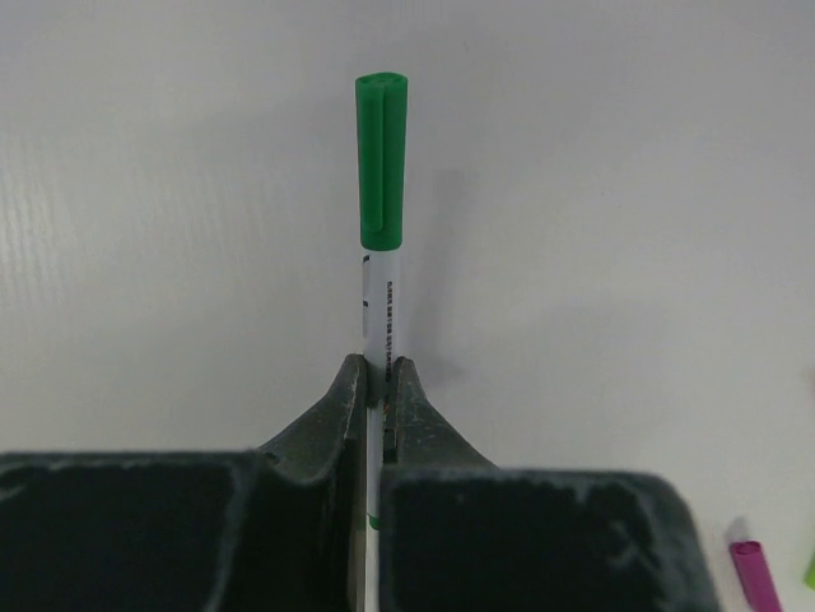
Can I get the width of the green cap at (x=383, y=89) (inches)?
About 0.4 inches.
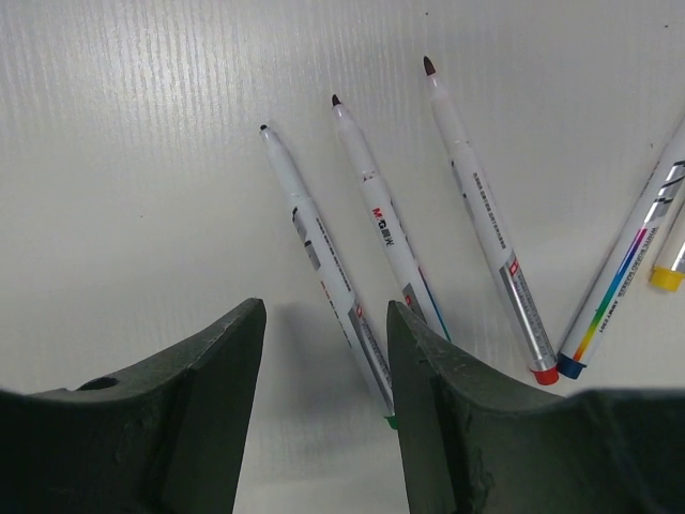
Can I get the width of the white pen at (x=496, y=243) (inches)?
About 0.4 inches.
